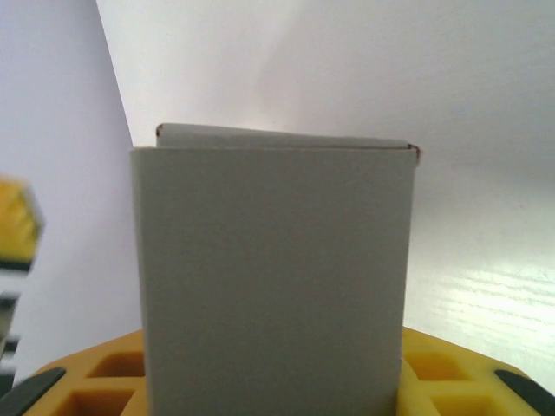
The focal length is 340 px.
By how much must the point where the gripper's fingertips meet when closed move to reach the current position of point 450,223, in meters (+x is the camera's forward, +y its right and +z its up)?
(0.057, 0.075, 0.029)

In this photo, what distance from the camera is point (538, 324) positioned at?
0.13 metres

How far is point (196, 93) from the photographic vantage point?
33.5cm

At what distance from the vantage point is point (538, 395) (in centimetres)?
5.5

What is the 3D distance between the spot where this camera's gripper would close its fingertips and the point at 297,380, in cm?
3.8

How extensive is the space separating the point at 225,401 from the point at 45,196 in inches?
25.55

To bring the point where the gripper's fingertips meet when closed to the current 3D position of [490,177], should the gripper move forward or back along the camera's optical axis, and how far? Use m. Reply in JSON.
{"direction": "forward", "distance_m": 0.038}

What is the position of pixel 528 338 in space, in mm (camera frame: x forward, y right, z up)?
(134, 100, -53)

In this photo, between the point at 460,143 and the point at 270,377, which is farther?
the point at 460,143

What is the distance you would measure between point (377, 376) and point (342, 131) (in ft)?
0.49

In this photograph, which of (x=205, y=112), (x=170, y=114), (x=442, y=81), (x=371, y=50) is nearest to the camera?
(x=442, y=81)

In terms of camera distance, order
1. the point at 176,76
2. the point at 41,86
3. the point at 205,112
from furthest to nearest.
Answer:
the point at 41,86 > the point at 176,76 > the point at 205,112

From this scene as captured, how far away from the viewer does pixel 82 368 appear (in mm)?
64

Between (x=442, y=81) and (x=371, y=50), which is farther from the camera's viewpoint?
(x=371, y=50)

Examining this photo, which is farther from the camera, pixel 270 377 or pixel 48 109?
pixel 48 109

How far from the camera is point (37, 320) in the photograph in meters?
0.57

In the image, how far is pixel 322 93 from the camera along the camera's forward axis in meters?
0.19

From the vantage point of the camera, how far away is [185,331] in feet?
0.17

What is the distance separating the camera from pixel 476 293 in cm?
14.8

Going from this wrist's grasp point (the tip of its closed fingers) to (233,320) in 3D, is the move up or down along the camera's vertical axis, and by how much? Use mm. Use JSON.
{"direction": "up", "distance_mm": 18}

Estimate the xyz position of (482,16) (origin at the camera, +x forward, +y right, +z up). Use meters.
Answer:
(0.119, 0.072, 0.068)

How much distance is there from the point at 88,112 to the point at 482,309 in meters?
0.67

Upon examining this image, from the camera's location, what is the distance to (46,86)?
0.57 m

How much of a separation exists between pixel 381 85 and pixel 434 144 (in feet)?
0.13

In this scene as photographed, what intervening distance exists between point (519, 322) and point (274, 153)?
141 mm

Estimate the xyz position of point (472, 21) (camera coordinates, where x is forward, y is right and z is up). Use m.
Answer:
(0.122, 0.070, 0.068)

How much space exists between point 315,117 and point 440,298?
12.1cm
